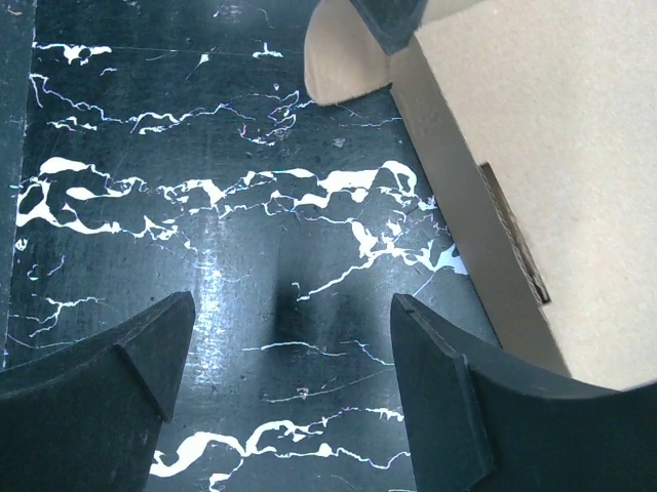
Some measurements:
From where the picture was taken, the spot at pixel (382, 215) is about 0.24 m away.
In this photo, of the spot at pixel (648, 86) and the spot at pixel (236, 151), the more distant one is the spot at pixel (236, 151).
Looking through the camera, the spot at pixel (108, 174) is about 0.24 m away.
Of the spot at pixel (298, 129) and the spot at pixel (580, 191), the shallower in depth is the spot at pixel (580, 191).
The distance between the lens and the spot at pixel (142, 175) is 0.24 m.
